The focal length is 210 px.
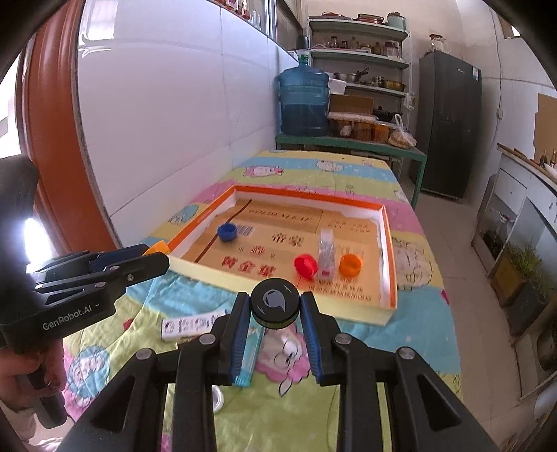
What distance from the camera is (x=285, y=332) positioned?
8.08 inches

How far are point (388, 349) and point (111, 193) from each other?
437 mm

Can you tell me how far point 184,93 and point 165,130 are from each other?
10.9 cm

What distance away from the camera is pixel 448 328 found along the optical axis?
0.18 m

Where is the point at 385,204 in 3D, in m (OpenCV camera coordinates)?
(0.242, -0.085, 0.423)

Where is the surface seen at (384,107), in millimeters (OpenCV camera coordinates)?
(1140, -1427, 1714)

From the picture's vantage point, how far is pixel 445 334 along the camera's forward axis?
0.583 ft

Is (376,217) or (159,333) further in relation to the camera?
(376,217)

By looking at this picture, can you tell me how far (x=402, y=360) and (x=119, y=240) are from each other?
15.81 inches

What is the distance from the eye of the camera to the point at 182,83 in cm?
34.0

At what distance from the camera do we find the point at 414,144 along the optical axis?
874 millimetres

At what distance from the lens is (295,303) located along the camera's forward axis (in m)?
0.12

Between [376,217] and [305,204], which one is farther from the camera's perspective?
[305,204]

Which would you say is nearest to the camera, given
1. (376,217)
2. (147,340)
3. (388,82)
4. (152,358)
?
(152,358)

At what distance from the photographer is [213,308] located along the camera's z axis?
0.768 feet

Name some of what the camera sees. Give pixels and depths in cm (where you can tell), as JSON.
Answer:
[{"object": "small orange cap", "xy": [351, 264], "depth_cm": 26.9}, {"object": "clear plastic case", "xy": [326, 256]}, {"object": "black ribbed cap", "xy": [275, 308], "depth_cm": 11.6}, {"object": "light-blue packet", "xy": [251, 351], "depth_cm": 18.3}]

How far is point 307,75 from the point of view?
2.666 ft

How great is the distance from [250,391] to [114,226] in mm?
321
